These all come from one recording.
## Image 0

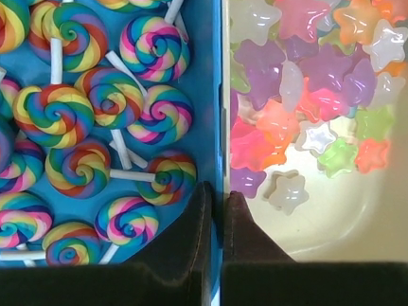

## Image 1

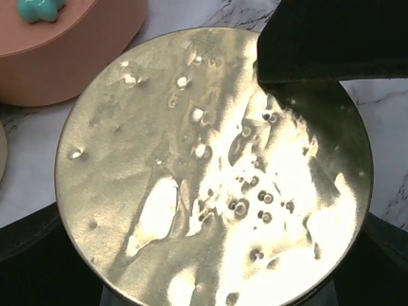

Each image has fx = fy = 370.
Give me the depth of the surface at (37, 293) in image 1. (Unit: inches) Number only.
3.2
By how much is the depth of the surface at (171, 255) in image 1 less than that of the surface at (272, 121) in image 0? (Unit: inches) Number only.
3.1
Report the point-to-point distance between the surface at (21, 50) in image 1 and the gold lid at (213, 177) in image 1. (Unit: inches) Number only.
3.7
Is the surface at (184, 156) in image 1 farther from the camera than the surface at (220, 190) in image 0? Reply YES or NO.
NO
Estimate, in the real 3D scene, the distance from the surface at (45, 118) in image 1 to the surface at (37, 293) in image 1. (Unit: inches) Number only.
4.5
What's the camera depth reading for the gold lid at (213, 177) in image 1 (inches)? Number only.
3.7
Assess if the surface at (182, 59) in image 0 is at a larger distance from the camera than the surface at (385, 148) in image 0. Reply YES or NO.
NO
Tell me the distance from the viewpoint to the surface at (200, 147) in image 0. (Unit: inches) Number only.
6.0
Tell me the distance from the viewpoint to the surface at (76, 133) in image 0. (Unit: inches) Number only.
5.8
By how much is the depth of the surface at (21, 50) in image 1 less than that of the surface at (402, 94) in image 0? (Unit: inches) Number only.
1.2
